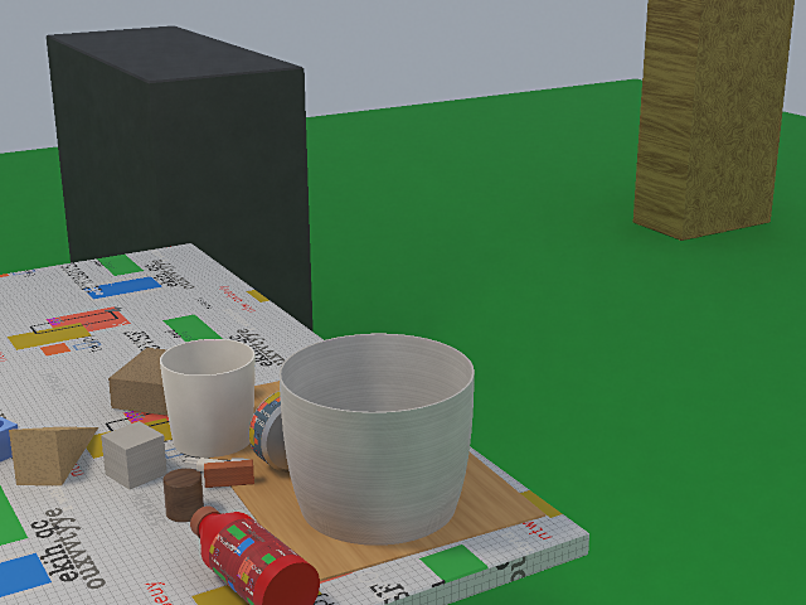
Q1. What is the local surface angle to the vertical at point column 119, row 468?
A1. 0 deg

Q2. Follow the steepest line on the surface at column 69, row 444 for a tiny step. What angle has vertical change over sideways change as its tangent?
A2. 90 deg

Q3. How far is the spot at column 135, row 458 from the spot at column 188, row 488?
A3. 9.9 cm

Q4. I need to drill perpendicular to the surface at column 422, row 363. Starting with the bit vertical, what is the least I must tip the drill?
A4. 89 deg

